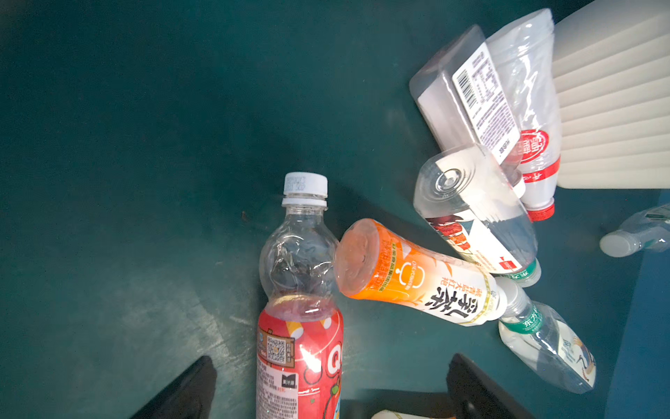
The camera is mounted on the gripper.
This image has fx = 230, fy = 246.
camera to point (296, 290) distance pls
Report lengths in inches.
6 inches
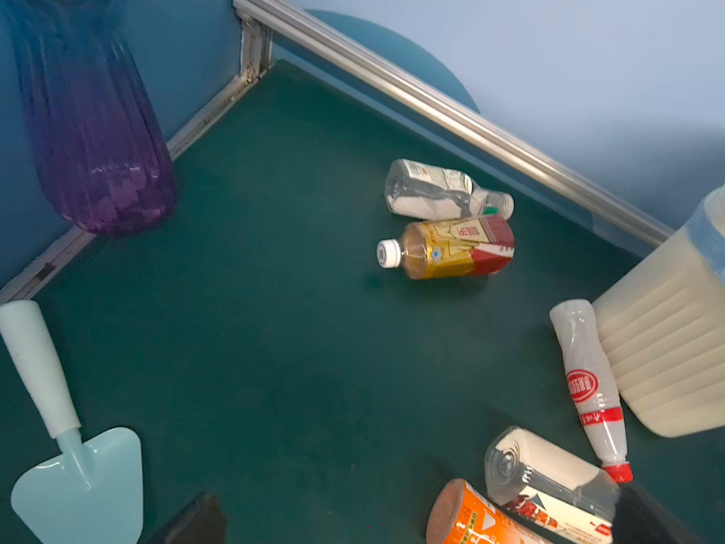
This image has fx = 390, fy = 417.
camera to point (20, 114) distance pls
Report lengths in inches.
13 inches
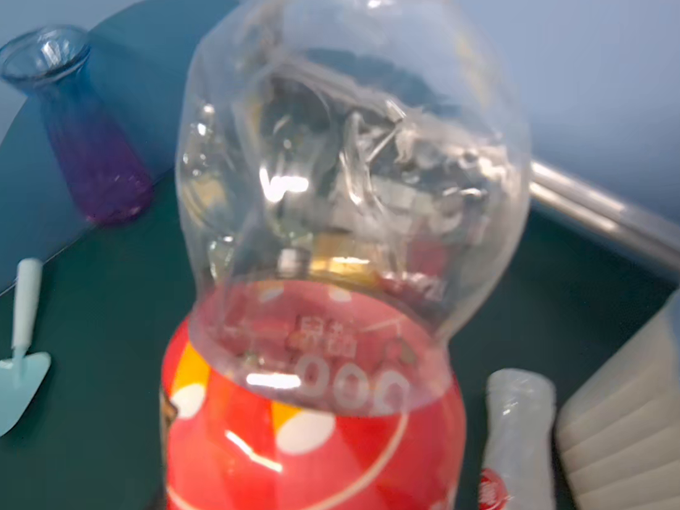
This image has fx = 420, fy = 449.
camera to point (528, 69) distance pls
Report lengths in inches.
19 inches
